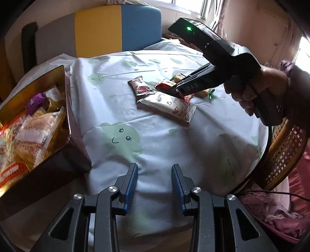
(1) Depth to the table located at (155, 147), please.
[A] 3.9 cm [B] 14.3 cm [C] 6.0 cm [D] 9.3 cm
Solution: B
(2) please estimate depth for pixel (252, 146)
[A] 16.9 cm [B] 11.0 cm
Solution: A
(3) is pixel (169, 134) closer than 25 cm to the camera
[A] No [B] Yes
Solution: B
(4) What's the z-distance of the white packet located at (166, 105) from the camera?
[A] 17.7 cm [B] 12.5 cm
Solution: A
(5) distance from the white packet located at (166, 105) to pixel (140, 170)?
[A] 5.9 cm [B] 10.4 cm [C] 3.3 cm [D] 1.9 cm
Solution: B
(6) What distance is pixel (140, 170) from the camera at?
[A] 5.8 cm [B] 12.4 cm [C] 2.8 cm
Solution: B
